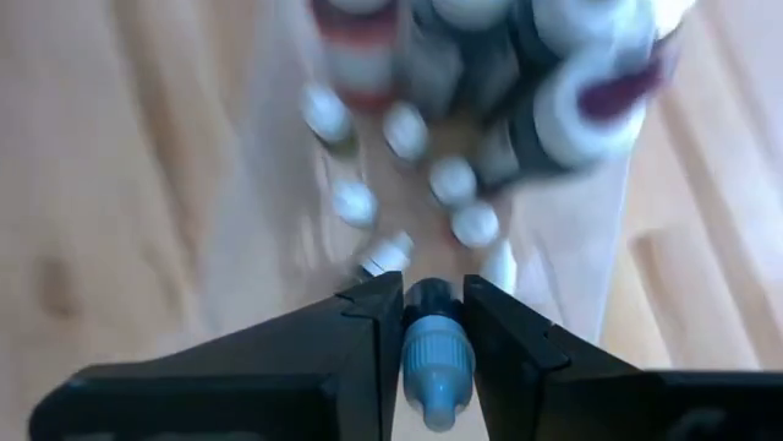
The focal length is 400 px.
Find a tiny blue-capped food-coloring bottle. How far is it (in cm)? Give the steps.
Pixel: (436, 355)
Edges: (401, 355), (474, 355)
Span in the image = 474 - 401 = 73 px
Actual span ≈ 1.5 cm
Distance = focal length × actual span / span in the image = 400 × 1.5 / 73 = 8.2 cm
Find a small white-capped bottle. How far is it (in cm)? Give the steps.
Pixel: (452, 181)
Edges: (446, 158), (459, 204)
Span in the image = √((459 - 446)² + (204 - 158)²) = 48 px
Actual span ≈ 2.0 cm
Distance = focal length × actual span / span in the image = 400 × 2.0 / 48 = 16.7 cm
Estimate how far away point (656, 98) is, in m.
0.21
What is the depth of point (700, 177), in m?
0.21
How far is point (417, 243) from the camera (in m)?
0.20
